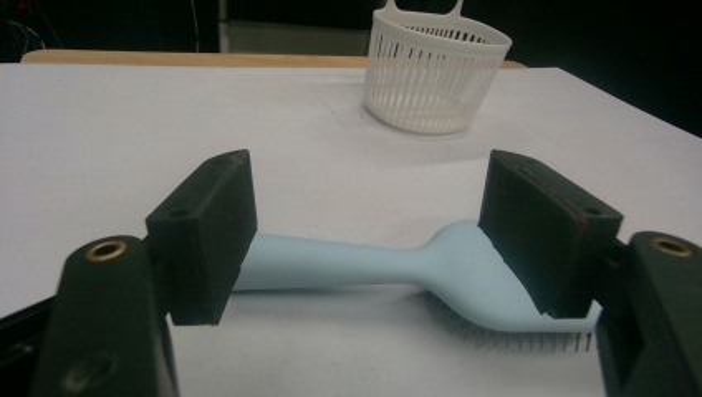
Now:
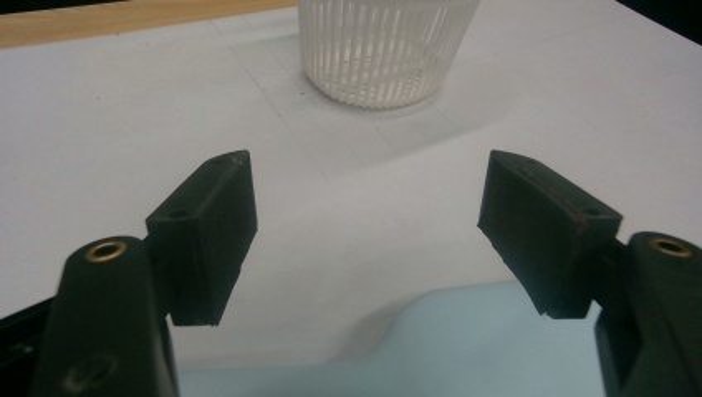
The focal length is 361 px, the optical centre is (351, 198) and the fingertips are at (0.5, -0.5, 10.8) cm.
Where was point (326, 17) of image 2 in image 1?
[388, 71]
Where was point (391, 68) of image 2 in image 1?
[430, 111]
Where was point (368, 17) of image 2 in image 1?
[418, 74]
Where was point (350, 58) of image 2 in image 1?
[401, 101]
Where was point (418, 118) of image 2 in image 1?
[451, 143]
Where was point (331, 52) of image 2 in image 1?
[389, 94]
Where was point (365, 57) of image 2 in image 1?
[412, 102]
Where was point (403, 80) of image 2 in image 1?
[439, 118]
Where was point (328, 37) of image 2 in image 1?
[388, 83]
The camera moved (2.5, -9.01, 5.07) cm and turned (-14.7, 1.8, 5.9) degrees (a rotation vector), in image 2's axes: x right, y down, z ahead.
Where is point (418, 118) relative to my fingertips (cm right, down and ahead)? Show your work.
Match in image 1: (451, 143)
Lens distortion: small
Without the rotation = (451, 143) rotated by (14.7, -1.8, -5.9) degrees = (435, 33)
Shift in y = 33 − 118 = -85 px
Pixels from centre = 33 − 198 = -165 px
Depth = (focal length × move down − pixels from centre × move ahead) ÷ shift = (361 × (-9.01) − (-165) × 5.07) ÷ (-85) = (-3252.61 − (-836.55)) ÷ (-85) = -2416.06 ÷ (-85) = 28.4 cm
Right of the camera = (x − centre x) × depth ÷ focal length = (418 − 351) × 28.4 ÷ 361 = 5.3 cm
Down from the camera = (y − centre y) × depth ÷ focal length = (118 − 198) × 28.4 ÷ 361 = -6.3 cm
From the fingertips = (right, down, depth) − fingertips = (5.3, -6.3, 28.4) − (0.5, -0.5, 10.8) = (4.8, -5.8, 17.6) cm
If I closed now, would that point be between the fingertips? no
